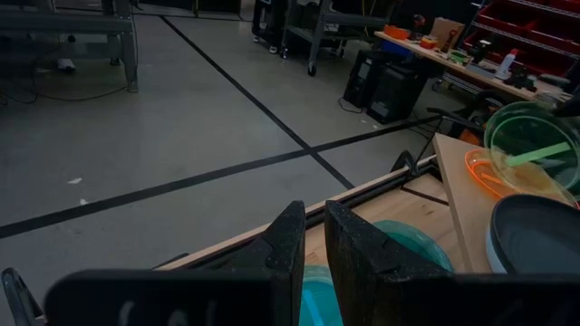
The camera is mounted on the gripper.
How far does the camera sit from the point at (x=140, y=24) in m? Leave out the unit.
3.71

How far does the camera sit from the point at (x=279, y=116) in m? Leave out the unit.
2.55

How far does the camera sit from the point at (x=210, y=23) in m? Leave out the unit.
4.39

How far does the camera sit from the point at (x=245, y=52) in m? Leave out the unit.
3.66

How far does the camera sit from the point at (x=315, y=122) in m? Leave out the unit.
2.60

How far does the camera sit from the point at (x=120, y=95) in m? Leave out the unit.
2.27

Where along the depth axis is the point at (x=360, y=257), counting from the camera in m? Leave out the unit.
0.07

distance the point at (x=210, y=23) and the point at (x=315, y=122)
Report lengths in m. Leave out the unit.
2.89

